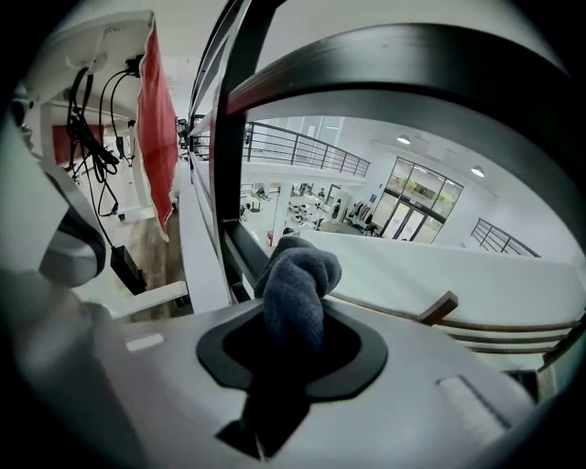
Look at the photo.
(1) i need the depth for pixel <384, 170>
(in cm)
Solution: Estimated at 587 cm.
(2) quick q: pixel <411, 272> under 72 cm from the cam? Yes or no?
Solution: no
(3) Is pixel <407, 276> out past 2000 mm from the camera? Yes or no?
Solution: no
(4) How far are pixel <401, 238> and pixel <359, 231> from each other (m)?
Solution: 2.26 m
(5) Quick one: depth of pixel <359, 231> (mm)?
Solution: I'd say 7114 mm.
